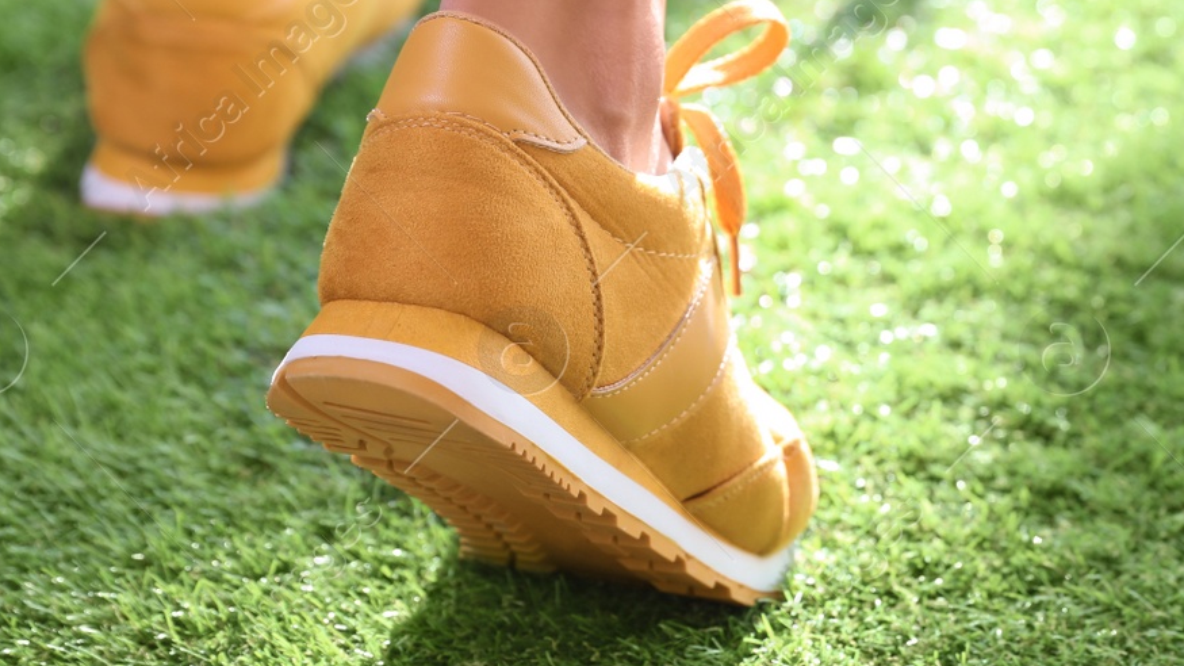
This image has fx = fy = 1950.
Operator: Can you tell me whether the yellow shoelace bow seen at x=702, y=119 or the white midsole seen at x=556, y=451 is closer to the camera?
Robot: white midsole
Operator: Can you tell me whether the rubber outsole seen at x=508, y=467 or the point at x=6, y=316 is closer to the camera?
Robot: rubber outsole seen at x=508, y=467
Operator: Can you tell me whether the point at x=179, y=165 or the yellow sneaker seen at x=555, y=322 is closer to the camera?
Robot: yellow sneaker seen at x=555, y=322
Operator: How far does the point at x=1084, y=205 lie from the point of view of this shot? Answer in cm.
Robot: 86.4
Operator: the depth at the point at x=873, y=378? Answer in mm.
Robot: 754
